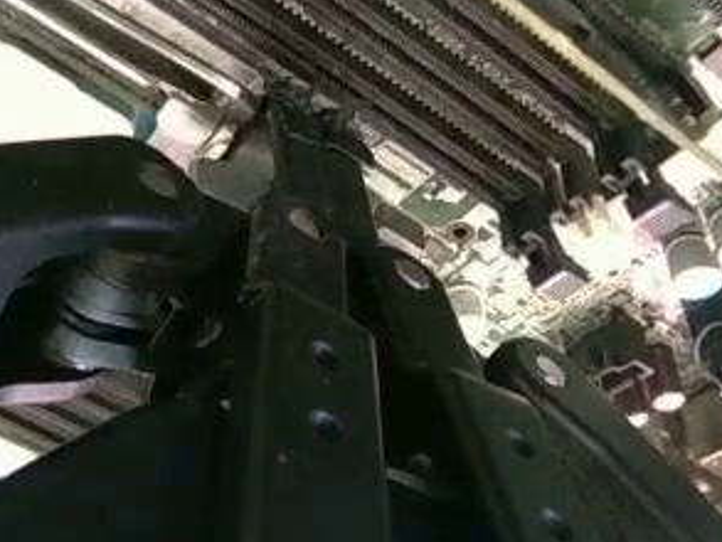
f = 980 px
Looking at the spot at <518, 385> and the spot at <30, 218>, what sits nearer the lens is the spot at <30, 218>.
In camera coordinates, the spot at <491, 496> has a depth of 8.7 cm.
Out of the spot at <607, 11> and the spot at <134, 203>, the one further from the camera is the spot at <607, 11>.
